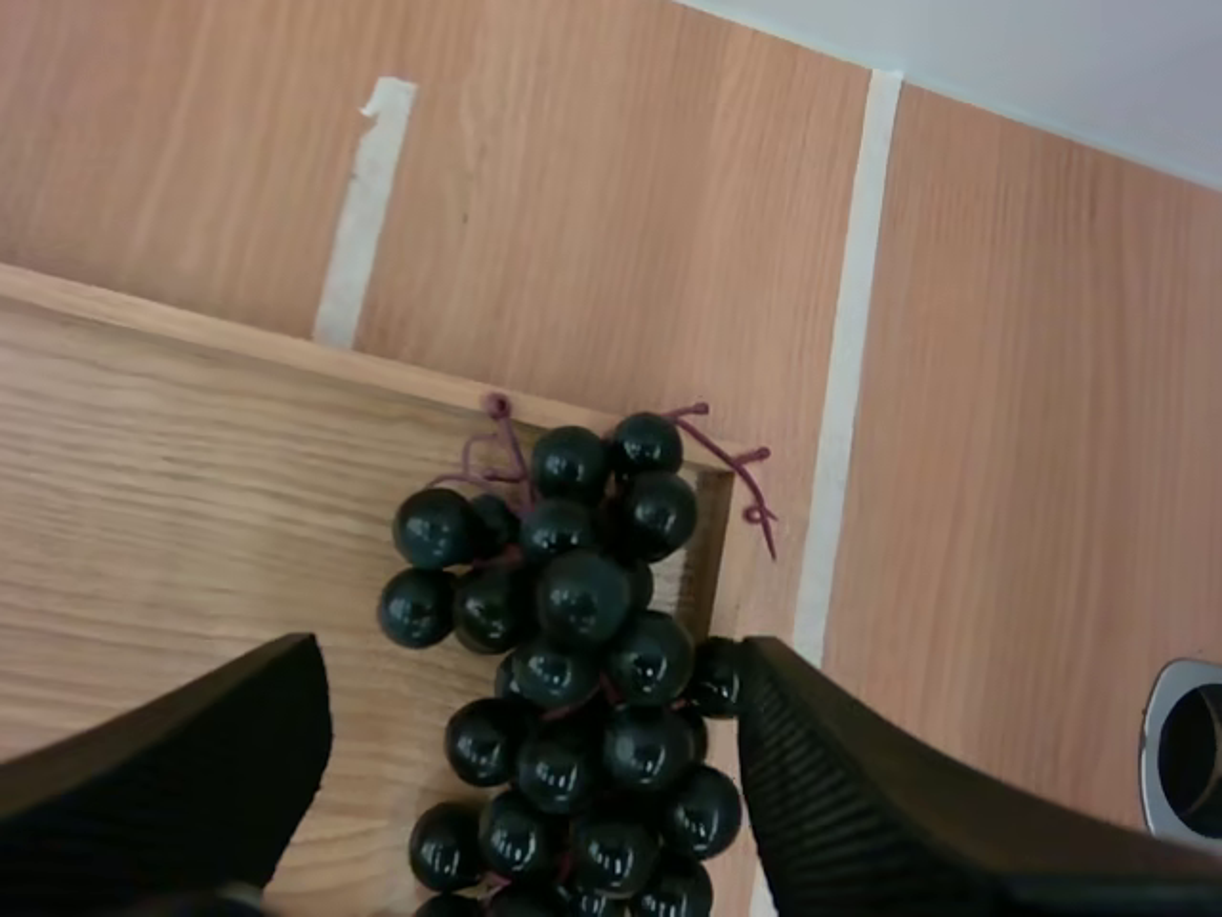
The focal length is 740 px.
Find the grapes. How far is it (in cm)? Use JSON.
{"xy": [583, 595], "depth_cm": 16.0}
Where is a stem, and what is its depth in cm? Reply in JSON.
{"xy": [497, 405], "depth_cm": 20.3}
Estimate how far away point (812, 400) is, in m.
0.252
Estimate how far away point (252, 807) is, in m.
0.093
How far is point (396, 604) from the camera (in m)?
0.185
